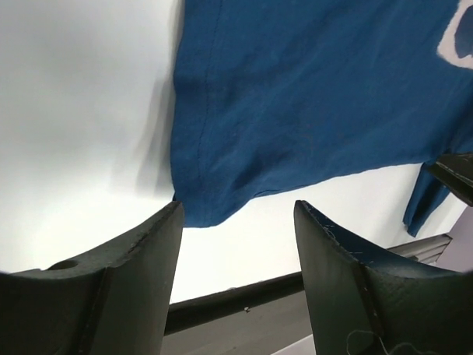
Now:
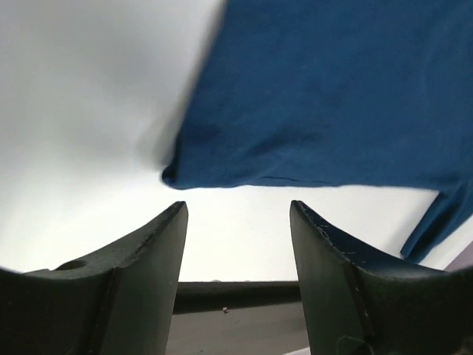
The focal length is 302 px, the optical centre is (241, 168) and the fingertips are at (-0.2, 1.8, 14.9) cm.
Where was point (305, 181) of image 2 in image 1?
[285, 188]
